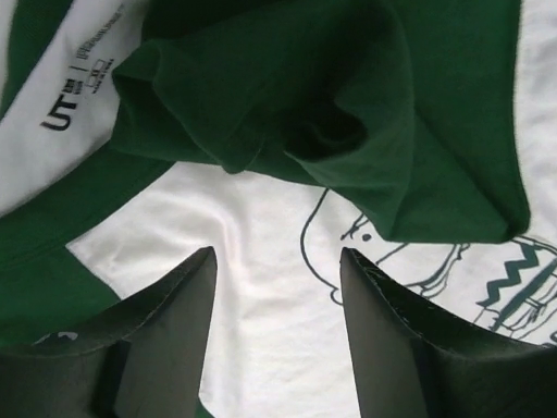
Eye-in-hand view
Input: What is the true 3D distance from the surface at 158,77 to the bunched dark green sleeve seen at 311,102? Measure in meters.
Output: Approximately 0.060 m
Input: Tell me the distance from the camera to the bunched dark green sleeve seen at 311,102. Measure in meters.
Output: Approximately 0.168 m
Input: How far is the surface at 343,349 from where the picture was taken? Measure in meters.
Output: Approximately 0.272 m
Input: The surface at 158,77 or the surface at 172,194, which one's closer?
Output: The surface at 158,77
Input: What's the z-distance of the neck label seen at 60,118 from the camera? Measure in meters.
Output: Approximately 0.154 m
